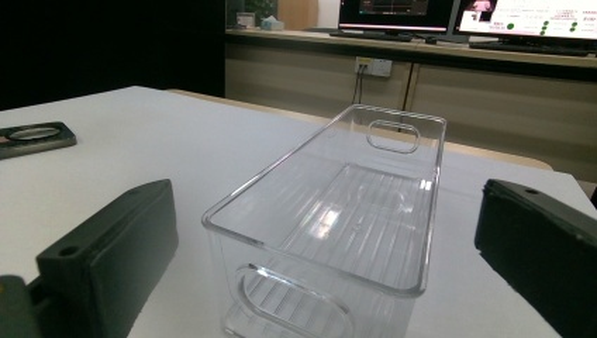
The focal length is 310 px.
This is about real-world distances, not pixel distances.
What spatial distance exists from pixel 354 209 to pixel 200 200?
14.3 cm

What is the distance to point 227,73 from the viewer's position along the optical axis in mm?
1815

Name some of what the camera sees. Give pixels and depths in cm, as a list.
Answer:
- wall socket [373, 66]: 145.9 cm

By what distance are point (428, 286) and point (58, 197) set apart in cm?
32.1

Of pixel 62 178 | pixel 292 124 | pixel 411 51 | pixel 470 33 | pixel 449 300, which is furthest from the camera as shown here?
pixel 470 33

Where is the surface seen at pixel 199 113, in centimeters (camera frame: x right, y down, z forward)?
(-17.1, -9.5, 52.8)

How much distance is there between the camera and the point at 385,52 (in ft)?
3.720

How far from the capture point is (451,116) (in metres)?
1.440

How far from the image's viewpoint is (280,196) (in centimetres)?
21.1

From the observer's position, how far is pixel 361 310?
0.119 m

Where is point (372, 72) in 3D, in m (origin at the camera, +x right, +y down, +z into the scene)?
(0.358, -0.461, 1.472)

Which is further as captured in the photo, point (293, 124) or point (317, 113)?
point (317, 113)

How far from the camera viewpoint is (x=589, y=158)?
1296 millimetres

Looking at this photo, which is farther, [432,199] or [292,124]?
[292,124]

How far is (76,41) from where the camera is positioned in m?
1.014

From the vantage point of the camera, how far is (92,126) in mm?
449

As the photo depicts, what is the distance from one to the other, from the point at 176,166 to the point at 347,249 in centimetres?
21.7

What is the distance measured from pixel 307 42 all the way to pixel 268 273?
127.0cm
